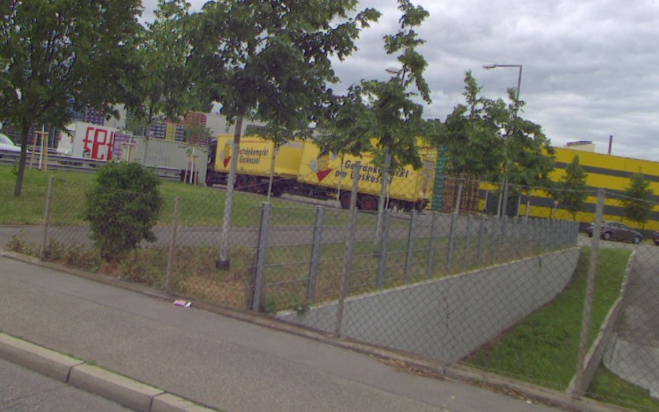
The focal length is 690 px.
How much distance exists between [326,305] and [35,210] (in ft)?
30.5

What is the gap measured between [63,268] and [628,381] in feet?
54.1

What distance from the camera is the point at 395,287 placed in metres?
11.0

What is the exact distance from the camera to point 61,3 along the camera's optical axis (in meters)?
16.1

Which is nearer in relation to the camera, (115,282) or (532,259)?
(115,282)

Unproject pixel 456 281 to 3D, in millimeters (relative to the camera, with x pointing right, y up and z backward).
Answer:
(2377, -1382, -13537)

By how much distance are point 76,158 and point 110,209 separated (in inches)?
1386

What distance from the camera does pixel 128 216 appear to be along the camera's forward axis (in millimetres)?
9199

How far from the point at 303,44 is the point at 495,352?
30.0 ft

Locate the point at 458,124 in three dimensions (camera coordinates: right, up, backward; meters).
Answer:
(3.78, 2.34, -20.96)

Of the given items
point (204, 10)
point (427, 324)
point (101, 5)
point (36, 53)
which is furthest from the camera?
point (101, 5)

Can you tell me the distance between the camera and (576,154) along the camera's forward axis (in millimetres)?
67253

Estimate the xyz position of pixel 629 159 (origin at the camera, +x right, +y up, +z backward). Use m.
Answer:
(28.38, 4.32, -69.34)

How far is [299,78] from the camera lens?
31.8 ft

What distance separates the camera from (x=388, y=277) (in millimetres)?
11304

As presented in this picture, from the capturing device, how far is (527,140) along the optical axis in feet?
85.8

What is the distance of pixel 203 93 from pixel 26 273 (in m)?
2.95

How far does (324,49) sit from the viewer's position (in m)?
9.50

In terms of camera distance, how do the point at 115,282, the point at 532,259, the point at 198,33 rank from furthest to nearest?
the point at 532,259
the point at 198,33
the point at 115,282

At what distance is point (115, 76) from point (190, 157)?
21.7 meters

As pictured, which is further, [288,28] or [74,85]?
[74,85]

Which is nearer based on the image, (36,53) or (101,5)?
(36,53)

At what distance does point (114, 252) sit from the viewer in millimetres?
8887
